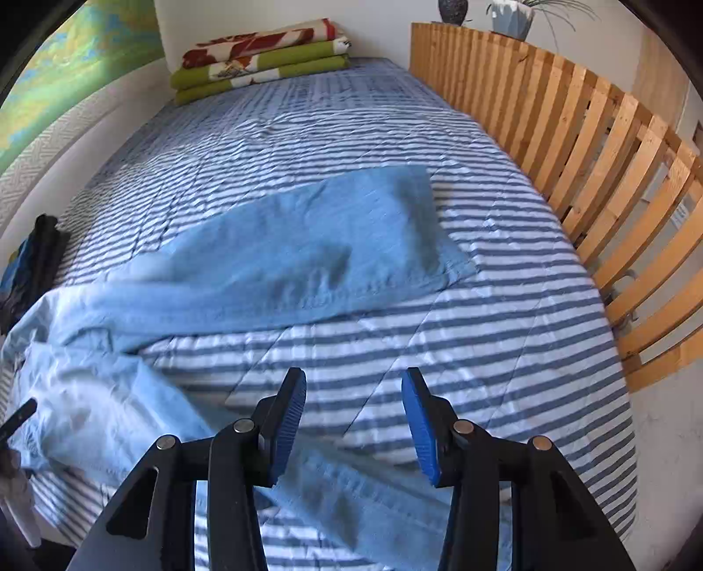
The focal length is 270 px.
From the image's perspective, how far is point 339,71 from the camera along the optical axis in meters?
0.885

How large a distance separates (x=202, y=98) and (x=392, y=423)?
1.487m

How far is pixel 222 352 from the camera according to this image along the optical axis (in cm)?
25.2

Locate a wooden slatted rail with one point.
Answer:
(585, 145)

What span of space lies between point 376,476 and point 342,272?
197mm

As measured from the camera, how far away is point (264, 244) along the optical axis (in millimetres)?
306

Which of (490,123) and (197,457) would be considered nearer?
(197,457)

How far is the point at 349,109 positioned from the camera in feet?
1.760

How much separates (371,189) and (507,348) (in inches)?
9.33

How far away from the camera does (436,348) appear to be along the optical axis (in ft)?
0.814

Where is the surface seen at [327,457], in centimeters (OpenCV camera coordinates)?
(-1.9, 12.3, 18.7)

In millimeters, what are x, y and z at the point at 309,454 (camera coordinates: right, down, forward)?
(-34, 121, 186)

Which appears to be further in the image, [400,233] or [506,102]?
[506,102]

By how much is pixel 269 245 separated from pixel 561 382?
1.203 feet

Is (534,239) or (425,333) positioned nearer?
(425,333)

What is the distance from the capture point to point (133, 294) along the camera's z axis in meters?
0.254

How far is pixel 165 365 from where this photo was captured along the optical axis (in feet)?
0.800

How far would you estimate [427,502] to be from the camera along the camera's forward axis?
15.6 cm
